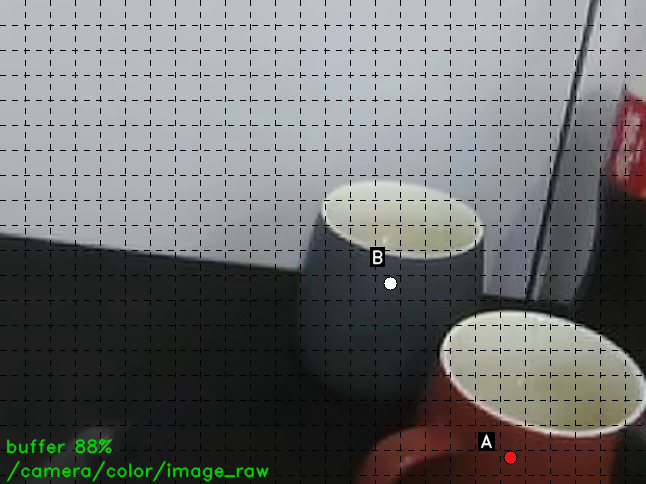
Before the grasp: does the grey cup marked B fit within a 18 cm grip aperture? yes
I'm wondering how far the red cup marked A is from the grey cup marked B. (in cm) 12.3 cm
